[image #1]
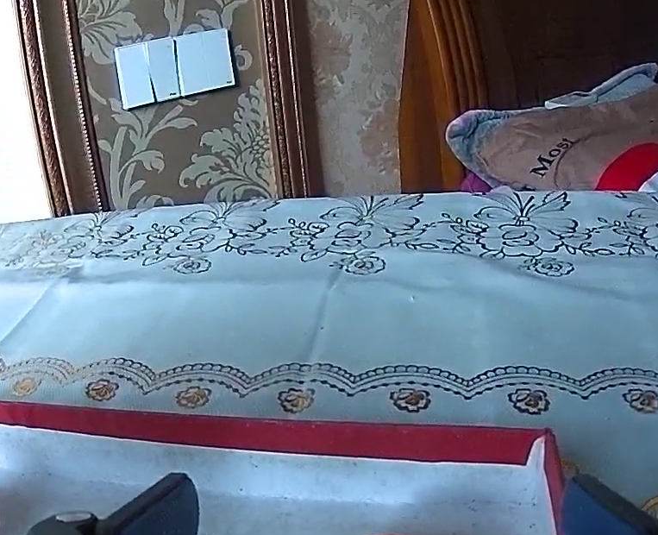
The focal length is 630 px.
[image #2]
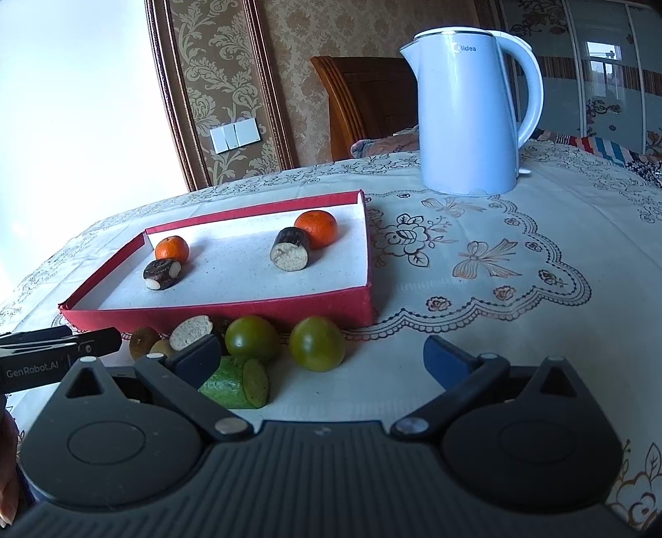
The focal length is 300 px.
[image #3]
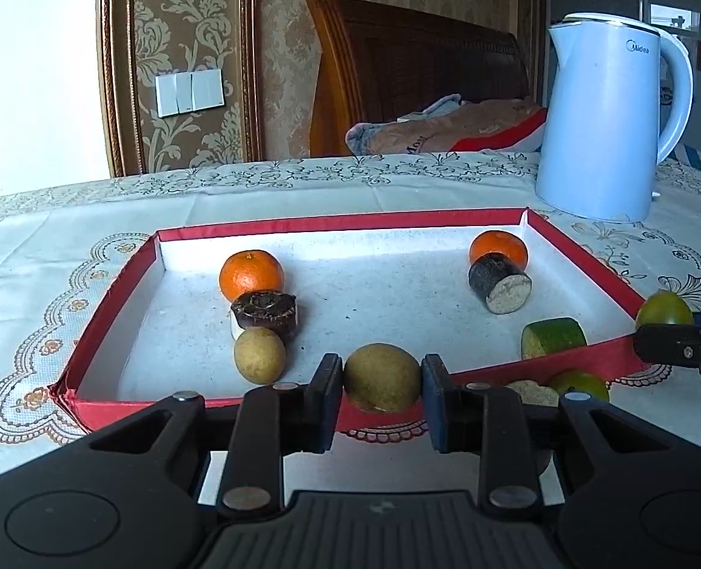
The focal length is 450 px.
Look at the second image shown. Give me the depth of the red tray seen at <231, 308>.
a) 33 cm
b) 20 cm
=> b
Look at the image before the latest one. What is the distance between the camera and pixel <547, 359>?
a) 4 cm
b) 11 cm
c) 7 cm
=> c
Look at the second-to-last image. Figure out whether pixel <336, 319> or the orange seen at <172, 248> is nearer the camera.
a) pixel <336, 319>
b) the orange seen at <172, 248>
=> a
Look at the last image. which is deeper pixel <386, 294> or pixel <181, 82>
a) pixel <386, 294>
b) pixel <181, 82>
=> b
